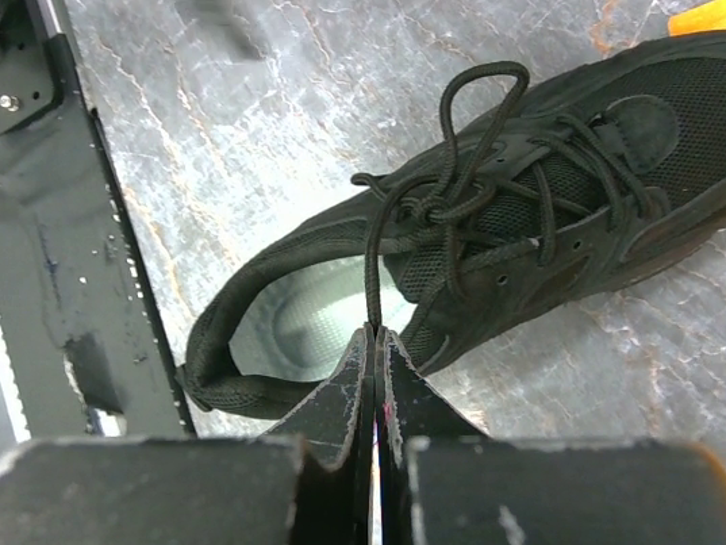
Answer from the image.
Comparing point column 70, row 80 and point column 517, row 126, the smaller distance from the camera belongs to point column 517, row 126.
Of the two, point column 407, row 206 and point column 369, row 110, the one nearest the camera is point column 407, row 206.
Depth comparison of point column 627, row 409 and point column 171, row 77: the farther is point column 171, row 77.
The distance between the lens and point column 721, row 110 is 18.8 cm.
